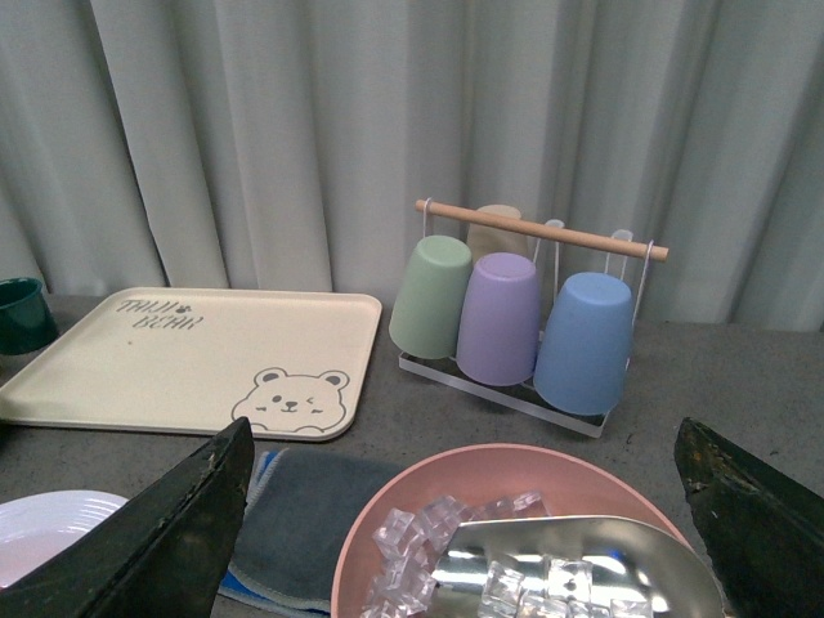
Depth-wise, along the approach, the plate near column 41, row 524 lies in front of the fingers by 18 centimetres.
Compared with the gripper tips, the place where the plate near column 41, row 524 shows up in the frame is lower.
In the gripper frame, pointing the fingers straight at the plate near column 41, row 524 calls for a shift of 29 centimetres to the left and 26 centimetres down.
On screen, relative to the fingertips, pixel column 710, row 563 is lower.
